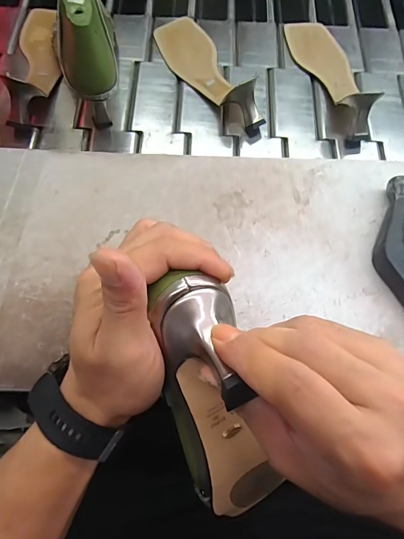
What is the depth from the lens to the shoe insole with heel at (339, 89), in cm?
50.3
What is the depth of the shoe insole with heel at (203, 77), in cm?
49.3
